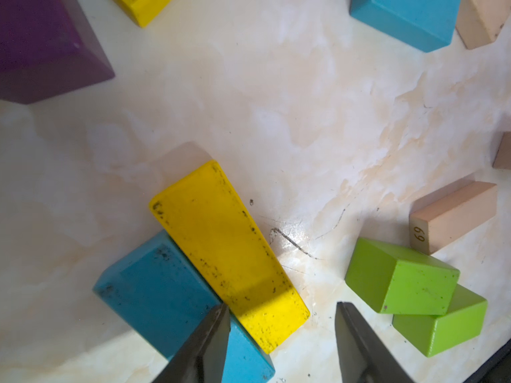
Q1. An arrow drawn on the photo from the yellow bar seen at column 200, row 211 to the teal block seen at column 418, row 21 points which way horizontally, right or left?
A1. Right.

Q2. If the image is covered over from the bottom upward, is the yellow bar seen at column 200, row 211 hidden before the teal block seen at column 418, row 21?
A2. Yes.

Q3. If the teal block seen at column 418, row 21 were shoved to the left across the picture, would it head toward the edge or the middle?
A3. The middle.

